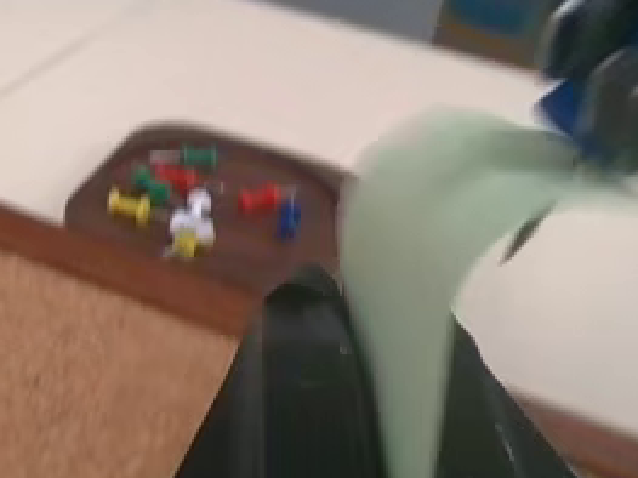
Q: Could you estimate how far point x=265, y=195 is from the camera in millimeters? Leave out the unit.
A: 314
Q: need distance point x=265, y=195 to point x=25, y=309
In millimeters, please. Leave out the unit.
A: 96
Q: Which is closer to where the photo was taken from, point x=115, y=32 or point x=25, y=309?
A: point x=25, y=309
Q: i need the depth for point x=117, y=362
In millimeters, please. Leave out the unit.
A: 235
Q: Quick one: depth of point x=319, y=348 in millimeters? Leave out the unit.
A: 72
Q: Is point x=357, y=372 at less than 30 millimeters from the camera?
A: No.
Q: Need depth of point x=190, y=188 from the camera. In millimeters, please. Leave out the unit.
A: 309
